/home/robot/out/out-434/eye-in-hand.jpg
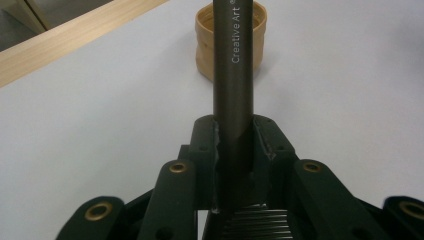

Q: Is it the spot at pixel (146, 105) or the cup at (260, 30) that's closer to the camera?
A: The cup at (260, 30)
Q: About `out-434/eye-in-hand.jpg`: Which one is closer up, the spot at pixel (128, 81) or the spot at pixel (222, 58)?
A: The spot at pixel (222, 58)
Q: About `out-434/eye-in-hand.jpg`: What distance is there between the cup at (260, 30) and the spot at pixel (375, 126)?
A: 17.5 centimetres
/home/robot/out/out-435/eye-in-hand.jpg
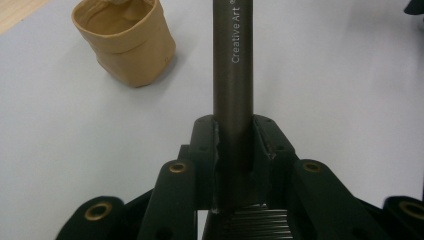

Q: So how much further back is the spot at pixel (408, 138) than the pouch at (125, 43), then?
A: 4.8 centimetres
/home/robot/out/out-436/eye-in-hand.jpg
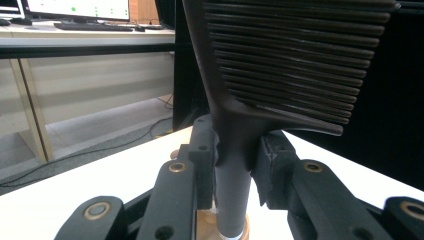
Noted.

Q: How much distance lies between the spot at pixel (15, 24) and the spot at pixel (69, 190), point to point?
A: 125.9 centimetres
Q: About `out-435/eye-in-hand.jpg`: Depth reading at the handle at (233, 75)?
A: 8.0 centimetres
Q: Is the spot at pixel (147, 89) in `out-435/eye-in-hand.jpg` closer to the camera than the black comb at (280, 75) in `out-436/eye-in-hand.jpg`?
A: No
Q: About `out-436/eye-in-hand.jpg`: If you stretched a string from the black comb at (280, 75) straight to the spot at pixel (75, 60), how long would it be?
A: 137.8 centimetres
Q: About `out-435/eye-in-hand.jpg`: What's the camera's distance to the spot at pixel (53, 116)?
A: 22.5 centimetres
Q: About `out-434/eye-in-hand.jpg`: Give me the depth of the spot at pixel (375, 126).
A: 25.0 centimetres
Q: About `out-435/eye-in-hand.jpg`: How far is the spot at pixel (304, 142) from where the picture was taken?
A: 22.5 centimetres
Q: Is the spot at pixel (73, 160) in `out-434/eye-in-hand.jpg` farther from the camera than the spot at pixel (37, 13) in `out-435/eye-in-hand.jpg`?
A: No
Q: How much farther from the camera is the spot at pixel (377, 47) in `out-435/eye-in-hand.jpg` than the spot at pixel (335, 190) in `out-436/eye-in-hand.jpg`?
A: 22.8 centimetres
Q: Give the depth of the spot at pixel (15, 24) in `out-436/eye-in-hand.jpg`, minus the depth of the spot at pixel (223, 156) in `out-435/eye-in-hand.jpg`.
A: 102.3 centimetres
